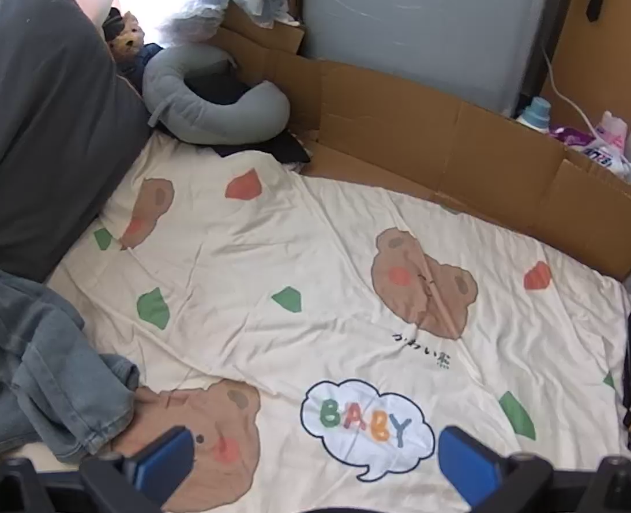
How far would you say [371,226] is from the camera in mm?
768

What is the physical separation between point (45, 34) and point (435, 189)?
2.665ft

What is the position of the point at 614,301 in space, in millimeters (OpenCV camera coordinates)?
(573, 61, 663)

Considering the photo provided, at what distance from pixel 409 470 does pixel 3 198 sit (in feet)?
2.393

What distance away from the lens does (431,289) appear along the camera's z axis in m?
0.678

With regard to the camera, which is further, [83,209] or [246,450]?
[83,209]

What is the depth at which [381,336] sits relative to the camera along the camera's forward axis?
0.615 m

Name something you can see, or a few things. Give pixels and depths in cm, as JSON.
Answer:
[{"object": "bed", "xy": [377, 283], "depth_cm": 68.3}, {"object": "dark pillow", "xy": [2, 127], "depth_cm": 50.6}]

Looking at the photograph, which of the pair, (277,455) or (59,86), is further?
(59,86)

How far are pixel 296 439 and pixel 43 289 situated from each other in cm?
44.6

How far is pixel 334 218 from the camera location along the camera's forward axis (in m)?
0.771

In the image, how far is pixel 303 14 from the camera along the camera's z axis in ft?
2.608

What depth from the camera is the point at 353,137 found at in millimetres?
917

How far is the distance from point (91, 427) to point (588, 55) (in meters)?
1.182

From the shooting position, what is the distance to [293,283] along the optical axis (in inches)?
26.62

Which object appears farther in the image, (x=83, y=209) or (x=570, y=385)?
(x=83, y=209)

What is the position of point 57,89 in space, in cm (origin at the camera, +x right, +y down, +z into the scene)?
(-42.3, -29.8, 57.5)

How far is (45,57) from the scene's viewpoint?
1.766 ft
